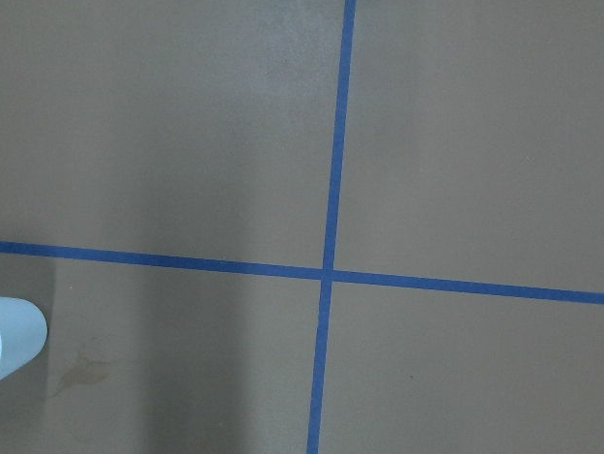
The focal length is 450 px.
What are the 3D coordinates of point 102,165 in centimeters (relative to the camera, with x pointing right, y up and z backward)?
(-17.9, 5.6, -40.2)

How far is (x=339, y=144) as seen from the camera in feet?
1.348

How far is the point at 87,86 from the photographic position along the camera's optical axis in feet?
1.331

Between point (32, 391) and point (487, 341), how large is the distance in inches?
16.06

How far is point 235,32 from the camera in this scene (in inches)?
16.25

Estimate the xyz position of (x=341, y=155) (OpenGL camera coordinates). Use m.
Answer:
(0.037, 0.066, -0.411)

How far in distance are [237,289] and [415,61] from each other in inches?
10.56

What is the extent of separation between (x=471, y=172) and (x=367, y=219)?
106mm

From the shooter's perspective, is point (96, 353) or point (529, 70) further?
point (529, 70)

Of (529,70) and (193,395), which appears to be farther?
(529,70)

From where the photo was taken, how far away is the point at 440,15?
42.0 centimetres

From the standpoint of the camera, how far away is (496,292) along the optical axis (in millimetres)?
409

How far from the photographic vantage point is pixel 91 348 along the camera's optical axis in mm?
394

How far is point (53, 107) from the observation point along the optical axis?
403 millimetres

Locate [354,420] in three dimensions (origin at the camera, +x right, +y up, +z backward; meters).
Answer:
(0.047, -0.173, -0.399)

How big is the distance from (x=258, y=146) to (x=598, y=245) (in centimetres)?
33.0

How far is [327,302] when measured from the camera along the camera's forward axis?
403 mm

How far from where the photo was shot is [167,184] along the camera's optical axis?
0.403 meters

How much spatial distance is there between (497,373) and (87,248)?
0.386 m

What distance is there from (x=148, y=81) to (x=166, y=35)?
0.153 feet
